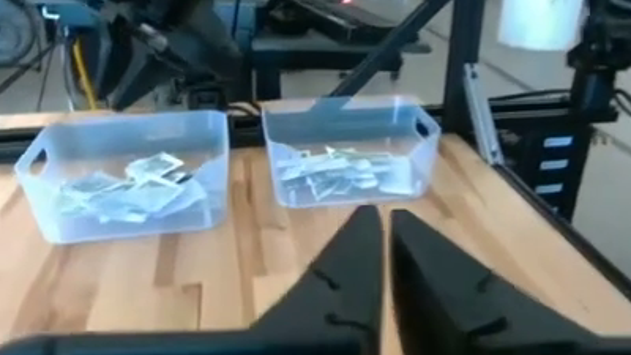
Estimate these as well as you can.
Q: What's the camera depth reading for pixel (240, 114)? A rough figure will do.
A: ~73 cm.
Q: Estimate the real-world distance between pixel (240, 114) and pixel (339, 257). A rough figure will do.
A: ~67 cm.
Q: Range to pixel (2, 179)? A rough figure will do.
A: ~63 cm.
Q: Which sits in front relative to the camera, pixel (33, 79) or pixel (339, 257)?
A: Pixel (339, 257).
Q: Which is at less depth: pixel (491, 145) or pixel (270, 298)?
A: Pixel (270, 298).
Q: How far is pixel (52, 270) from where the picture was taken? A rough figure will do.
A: ~48 cm.
